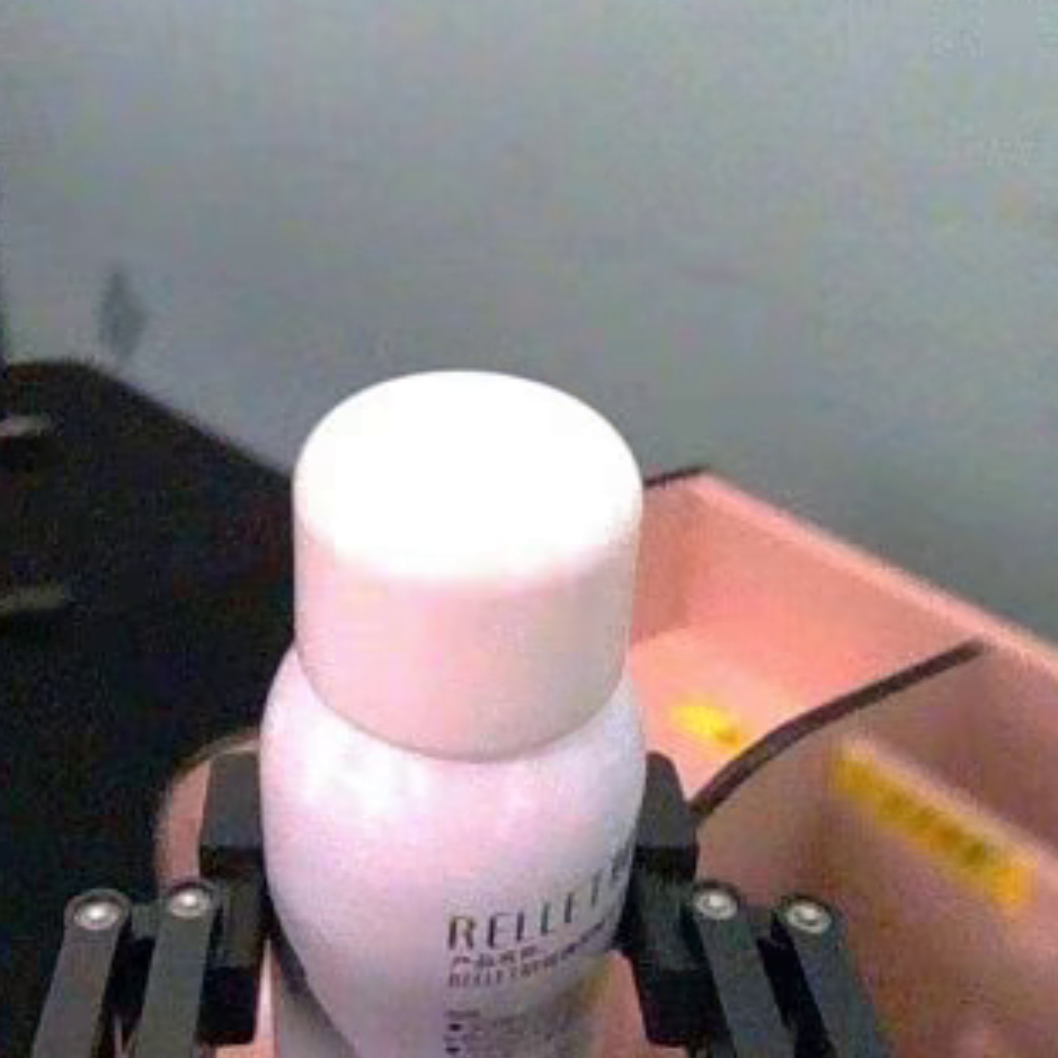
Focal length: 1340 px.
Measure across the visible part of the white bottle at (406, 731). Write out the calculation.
Actual size ≈ 3.7 cm
Edges: (265, 731), (640, 731)
Size in pixels = 640 - 265 = 375 px
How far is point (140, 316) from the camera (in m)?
0.876
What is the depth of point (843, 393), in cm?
45.2
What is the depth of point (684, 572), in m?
0.429
